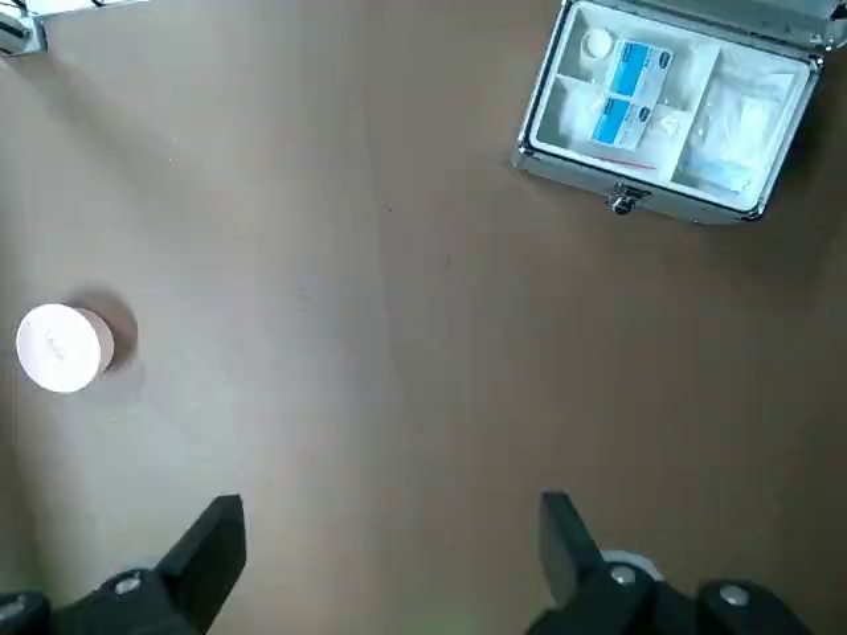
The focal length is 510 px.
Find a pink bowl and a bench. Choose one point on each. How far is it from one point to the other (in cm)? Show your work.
Pink bowl: pixel (65, 348), depth ≈ 72.5 cm
Bench: pixel (396, 332), depth ≈ 67.4 cm
Difference in the image plane ≈ 47.6 cm
Depth difference = 72.5 - 67.4 = 5.1 cm
Total distance = √(difference in the image plane² + depth difference²) = √(47.6² + 5.1²) = 47.9 cm
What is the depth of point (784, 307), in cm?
61.9
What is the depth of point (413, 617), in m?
0.727
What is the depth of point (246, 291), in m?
0.688
